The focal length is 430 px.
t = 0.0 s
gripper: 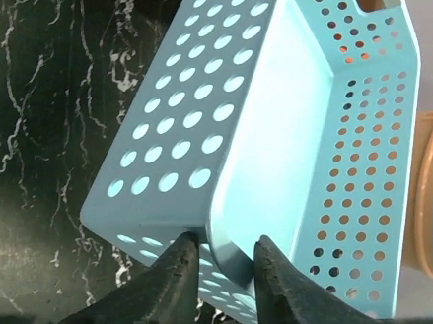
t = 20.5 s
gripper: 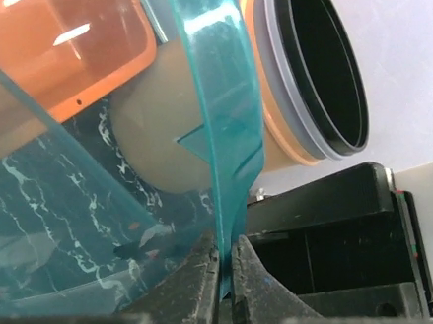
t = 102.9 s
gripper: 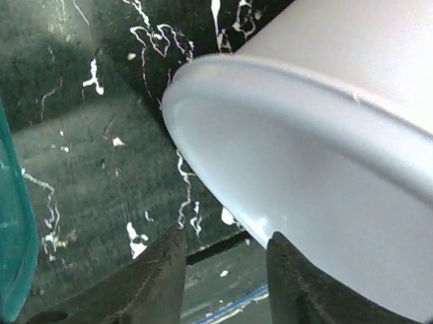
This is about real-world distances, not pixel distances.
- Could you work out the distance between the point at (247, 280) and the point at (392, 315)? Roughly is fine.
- around 27 cm
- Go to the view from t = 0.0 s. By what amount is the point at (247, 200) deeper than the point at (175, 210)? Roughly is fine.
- around 12 cm
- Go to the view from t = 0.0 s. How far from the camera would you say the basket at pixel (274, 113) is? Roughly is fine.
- around 32 cm
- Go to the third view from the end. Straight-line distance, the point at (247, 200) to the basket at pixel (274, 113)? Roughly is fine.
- around 8 cm
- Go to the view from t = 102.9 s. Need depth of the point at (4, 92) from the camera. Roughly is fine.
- around 18 cm
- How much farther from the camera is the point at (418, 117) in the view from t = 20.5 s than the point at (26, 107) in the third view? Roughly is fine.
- 55 cm
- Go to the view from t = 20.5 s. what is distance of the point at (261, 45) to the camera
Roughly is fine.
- around 45 cm
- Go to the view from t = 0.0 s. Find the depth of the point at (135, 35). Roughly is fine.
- around 47 cm
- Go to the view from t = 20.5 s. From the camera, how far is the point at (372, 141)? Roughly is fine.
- around 79 cm
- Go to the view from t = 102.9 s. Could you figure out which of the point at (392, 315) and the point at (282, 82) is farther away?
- the point at (282, 82)
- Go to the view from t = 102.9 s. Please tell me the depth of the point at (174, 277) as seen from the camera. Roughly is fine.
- around 12 cm
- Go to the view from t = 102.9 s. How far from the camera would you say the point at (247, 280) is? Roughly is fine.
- around 33 cm
